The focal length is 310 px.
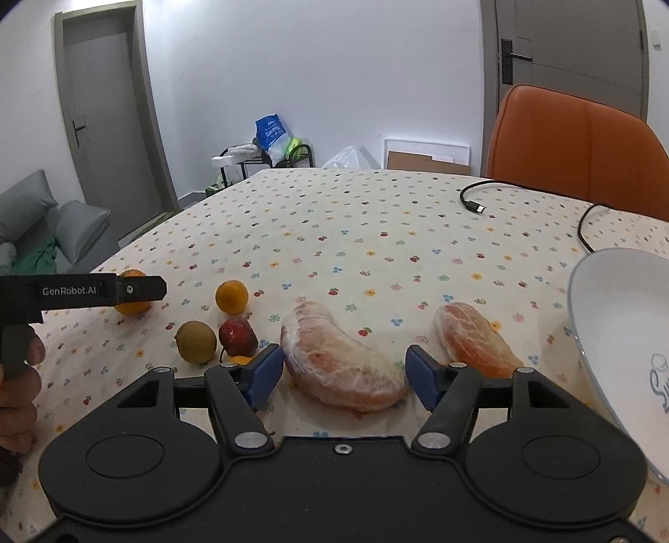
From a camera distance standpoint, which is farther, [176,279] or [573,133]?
[573,133]

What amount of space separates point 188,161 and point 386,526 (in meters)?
2.853

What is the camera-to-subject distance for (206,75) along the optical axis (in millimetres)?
1770

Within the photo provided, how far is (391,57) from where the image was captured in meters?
1.293

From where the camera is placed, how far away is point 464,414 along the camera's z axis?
6.6 centimetres

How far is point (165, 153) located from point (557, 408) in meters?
2.918

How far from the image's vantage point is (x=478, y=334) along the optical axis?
15.3cm

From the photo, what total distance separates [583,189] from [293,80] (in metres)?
1.689

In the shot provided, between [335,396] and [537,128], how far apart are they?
530 mm

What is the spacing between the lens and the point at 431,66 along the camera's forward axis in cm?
124.2

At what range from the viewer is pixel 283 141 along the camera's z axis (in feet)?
5.634

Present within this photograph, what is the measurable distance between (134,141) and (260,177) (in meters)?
2.447

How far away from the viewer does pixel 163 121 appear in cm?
209.4

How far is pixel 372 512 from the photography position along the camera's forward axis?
0.038m

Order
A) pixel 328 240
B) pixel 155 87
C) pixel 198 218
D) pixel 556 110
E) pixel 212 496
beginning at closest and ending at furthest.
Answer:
pixel 212 496, pixel 328 240, pixel 198 218, pixel 556 110, pixel 155 87

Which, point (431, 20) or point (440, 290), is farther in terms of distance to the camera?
point (431, 20)

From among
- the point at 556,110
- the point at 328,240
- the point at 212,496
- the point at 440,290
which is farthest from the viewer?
the point at 556,110

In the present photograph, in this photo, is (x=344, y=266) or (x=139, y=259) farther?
(x=139, y=259)

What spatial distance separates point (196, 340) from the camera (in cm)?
16.5

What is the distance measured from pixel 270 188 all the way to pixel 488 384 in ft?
1.329

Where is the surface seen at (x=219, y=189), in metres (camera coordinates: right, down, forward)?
(-0.889, -0.628, 2.046)

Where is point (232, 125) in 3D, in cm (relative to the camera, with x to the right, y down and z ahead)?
(-79.7, -108.1, 194.4)

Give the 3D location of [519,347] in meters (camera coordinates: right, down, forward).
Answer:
(0.103, 0.042, 0.161)
